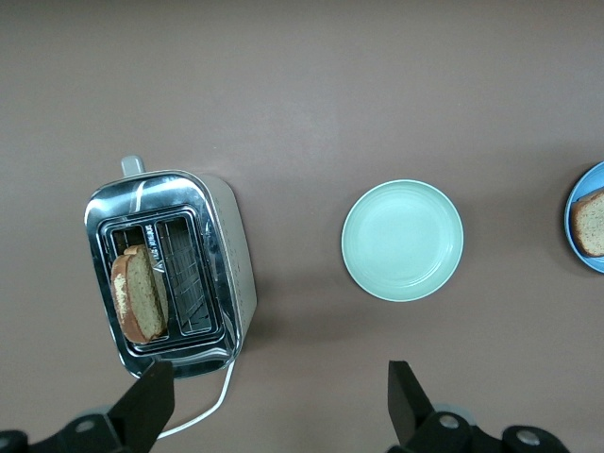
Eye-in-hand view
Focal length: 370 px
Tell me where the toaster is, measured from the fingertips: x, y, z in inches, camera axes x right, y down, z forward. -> -5.2, -3.3, 9.9
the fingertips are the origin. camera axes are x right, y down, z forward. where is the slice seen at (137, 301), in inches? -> -6.7, 0.6, 9.0
